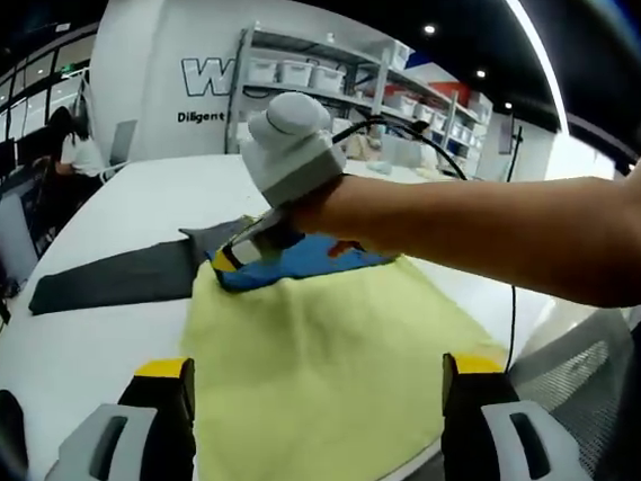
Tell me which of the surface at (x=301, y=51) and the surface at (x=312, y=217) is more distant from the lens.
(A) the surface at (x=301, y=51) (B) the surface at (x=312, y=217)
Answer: (A)
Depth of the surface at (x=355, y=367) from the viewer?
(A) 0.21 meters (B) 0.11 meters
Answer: (A)
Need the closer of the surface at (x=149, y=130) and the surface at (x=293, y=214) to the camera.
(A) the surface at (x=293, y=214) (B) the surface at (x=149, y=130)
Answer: (A)
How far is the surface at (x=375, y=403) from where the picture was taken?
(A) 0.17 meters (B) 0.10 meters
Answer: (A)
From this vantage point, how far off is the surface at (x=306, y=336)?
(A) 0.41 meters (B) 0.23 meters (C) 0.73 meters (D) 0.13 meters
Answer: (B)
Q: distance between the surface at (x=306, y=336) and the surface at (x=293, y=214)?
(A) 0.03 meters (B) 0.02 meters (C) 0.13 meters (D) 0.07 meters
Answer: (C)
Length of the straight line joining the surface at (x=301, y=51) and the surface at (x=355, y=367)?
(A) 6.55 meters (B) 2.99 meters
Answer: (B)
